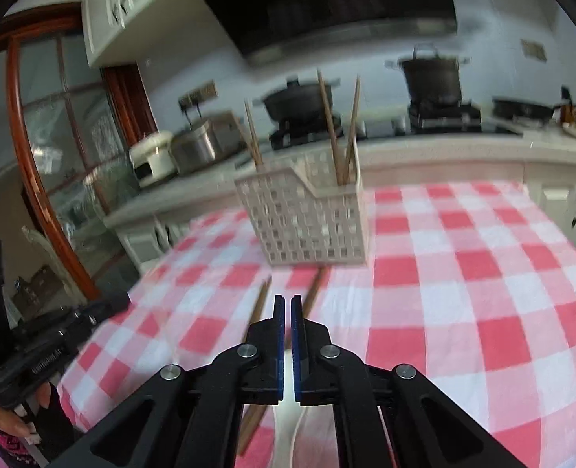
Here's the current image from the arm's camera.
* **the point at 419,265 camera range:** 27.1cm.
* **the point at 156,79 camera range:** 107.1cm.
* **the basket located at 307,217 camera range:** 29.3cm.
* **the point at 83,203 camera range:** 111.1cm.
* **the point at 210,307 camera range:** 32.1cm.
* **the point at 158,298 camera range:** 38.0cm.
